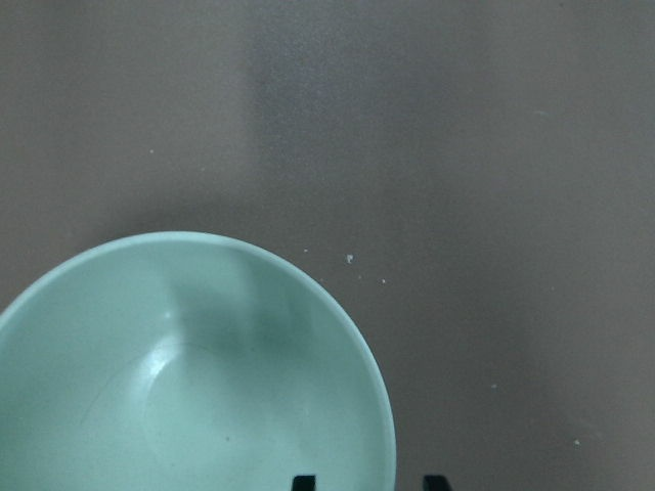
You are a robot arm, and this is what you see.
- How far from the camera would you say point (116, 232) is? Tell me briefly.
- The camera sees point (116, 232) at a depth of 0.206m.
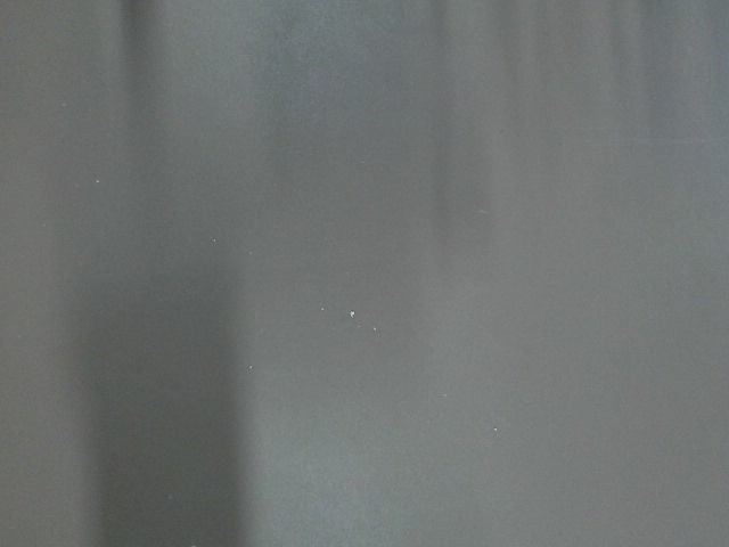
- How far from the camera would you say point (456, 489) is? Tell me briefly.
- The camera sees point (456, 489) at a depth of 0.344m.
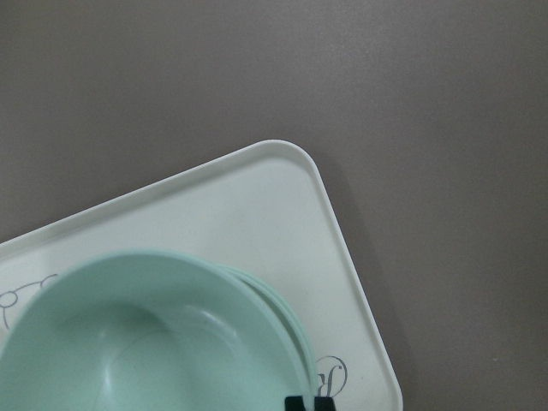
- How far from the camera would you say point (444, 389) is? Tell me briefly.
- The camera sees point (444, 389) at a depth of 0.261m.
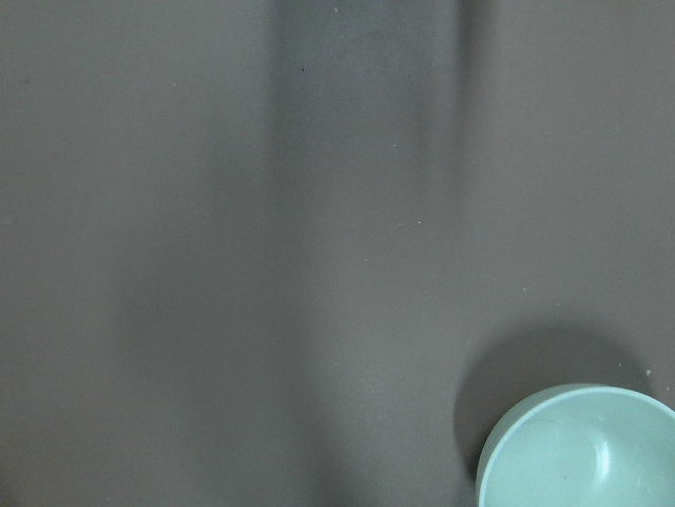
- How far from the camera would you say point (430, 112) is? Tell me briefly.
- The camera sees point (430, 112) at a depth of 0.320m.
